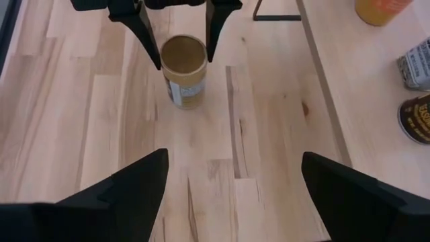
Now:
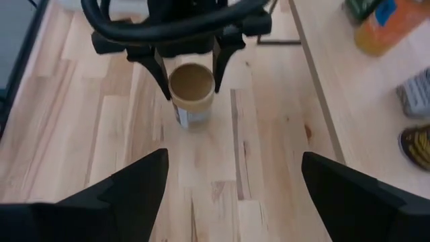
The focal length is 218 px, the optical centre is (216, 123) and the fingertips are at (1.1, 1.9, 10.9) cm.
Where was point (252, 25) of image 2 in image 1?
out of view
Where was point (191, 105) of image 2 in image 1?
[183, 78]
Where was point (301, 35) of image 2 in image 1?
[299, 5]
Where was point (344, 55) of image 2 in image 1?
[344, 25]
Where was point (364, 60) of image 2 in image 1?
[365, 30]
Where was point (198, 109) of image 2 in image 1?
[191, 83]
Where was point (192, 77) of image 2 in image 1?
[184, 49]
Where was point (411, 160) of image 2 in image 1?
[409, 133]
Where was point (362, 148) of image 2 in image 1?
[361, 122]
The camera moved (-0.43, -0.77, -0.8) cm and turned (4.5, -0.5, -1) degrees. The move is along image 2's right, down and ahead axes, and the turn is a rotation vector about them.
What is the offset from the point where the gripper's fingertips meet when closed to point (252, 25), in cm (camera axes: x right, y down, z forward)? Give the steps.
Same point in image 1: out of view, so can't triangulate
Depth by eye ≈ 21.9 cm
Right of the camera ≈ 3.6 cm
Down from the camera ≈ -10.0 cm
From the fingertips = (right, down, depth) − fingertips = (3.6, -10.0, 21.9) − (1.1, 1.9, 10.9) = (2.5, -11.9, 11.0) cm
Would the fingertips close on that exact spot? no
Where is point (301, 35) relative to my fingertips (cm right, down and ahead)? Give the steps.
Same point in image 1: (299, 5)
Lens distortion: small
Without the rotation = (299, 5) rotated by (-4.5, 0.5, 1) degrees = (300, 27)
Disparity in y = 27 − 35 = -8 px, too small to triangulate
Depth by eye ≈ 28.3 cm
Right of the camera = (x − centre x) × depth ÷ focal length = (301 − 216) × 28.3 ÷ 218 = 11.0 cm
Down from the camera = (y − centre y) × depth ÷ focal length = (35 − 123) × 28.3 ÷ 218 = -11.4 cm
From the fingertips = (right, down, depth) − fingertips = (11.0, -11.4, 28.3) − (1.1, 1.9, 10.9) = (9.9, -13.3, 17.4) cm
Would the fingertips close on that exact spot? no
